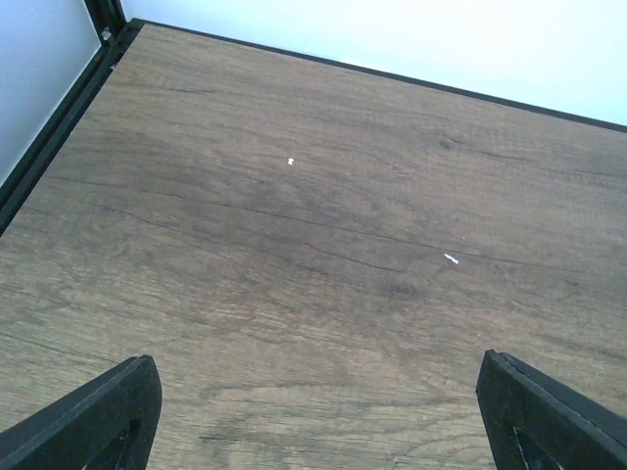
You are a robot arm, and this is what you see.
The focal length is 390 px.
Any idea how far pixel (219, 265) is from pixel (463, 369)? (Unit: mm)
218 millimetres
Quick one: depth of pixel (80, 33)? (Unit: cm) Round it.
46 centimetres
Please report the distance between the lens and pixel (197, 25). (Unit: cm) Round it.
49 centimetres
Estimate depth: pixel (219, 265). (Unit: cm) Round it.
32 centimetres
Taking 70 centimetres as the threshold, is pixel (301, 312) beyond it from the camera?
no
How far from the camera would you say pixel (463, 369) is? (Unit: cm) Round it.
31 centimetres
